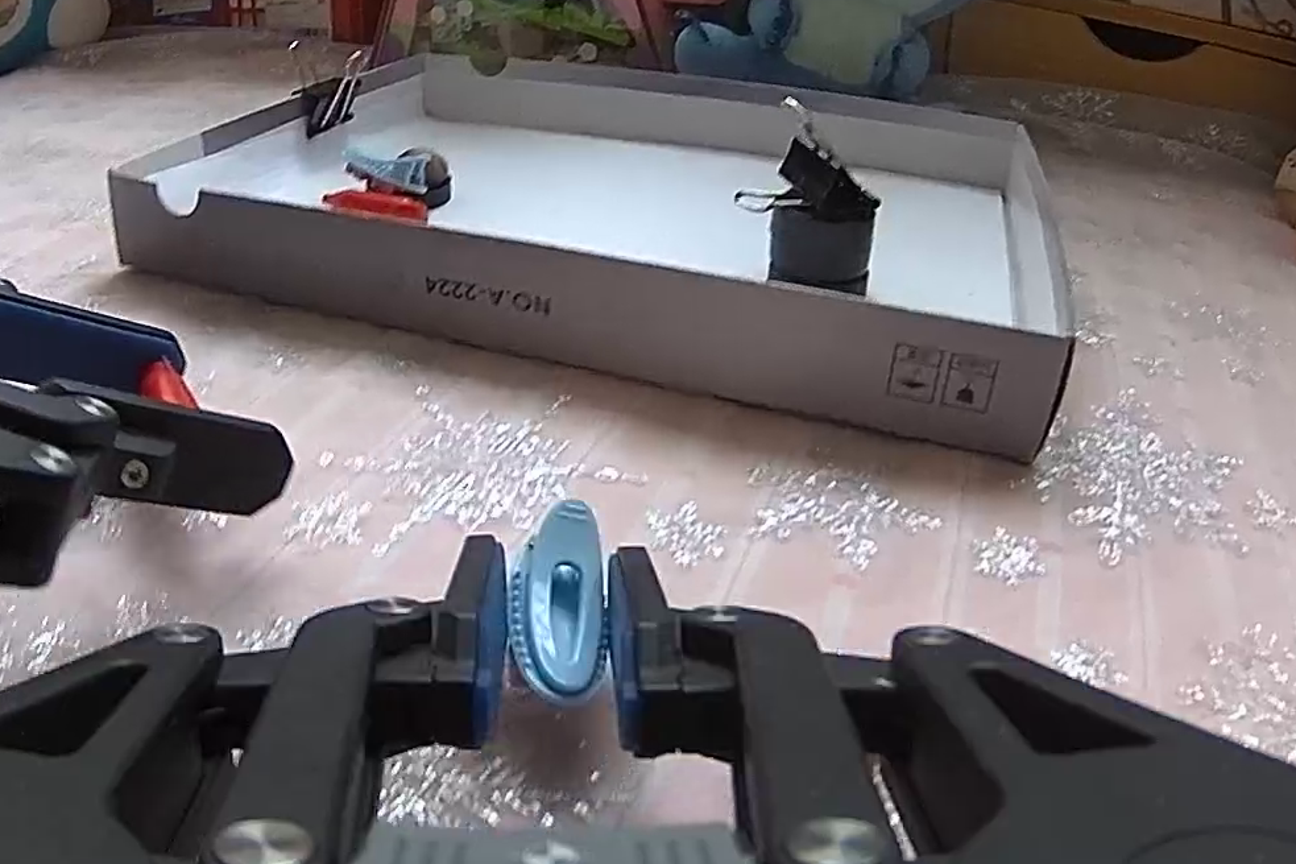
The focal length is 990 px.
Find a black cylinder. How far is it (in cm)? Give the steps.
Location: (819, 252)
Endpoints: (768, 247), (871, 252)
Size in the image = √((871 − 768)² + (252 − 247)²) = 103 px
Actual size ≈ 3.3 cm
Distance = focal length × actual size ÷ size in the image = 990 × 3.3 ÷ 103 = 31.7 cm
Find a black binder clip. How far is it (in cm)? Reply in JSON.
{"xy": [330, 99], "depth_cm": 42.0}
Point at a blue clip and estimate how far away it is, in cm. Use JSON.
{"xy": [558, 620], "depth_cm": 12.8}
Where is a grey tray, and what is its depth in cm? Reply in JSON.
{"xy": [829, 385], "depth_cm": 23.9}
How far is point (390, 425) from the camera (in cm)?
24.2
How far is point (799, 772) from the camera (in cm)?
6.5
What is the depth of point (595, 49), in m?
0.53
